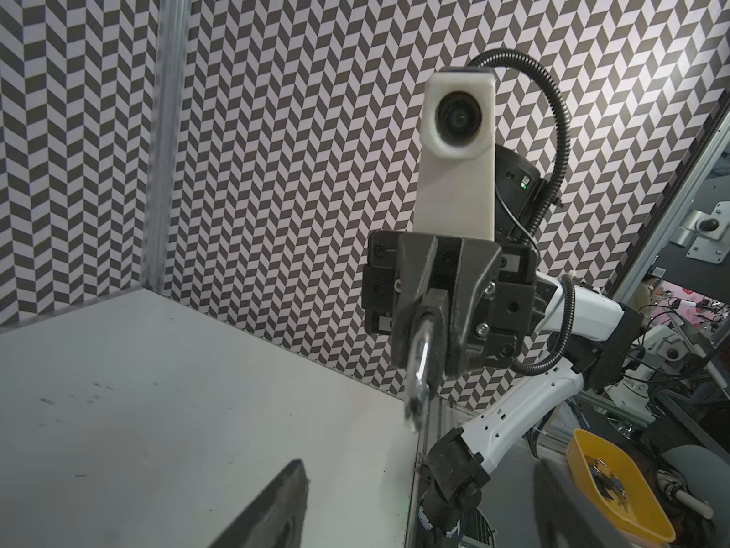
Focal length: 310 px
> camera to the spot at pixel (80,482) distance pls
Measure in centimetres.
41.1 centimetres
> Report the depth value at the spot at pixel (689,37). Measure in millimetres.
480 millimetres
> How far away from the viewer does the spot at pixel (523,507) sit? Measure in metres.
0.517 metres
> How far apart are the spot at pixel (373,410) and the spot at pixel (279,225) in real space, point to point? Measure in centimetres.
44.4 centimetres
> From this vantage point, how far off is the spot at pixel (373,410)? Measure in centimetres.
64.7 centimetres
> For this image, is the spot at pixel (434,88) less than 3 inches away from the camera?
no
